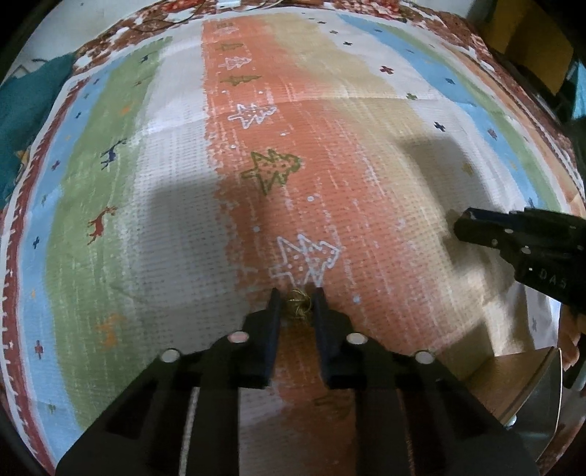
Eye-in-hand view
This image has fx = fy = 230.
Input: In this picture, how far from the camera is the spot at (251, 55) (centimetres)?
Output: about 21.6 cm
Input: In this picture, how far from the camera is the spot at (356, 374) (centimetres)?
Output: about 6.4 cm
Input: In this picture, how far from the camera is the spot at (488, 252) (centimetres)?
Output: about 14.0 cm
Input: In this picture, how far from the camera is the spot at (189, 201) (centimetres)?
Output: about 13.7 cm
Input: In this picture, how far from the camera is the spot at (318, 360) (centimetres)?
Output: about 10.9 cm
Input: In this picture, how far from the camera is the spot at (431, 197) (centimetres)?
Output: about 15.2 cm
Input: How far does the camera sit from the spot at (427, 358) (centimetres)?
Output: about 6.2 cm
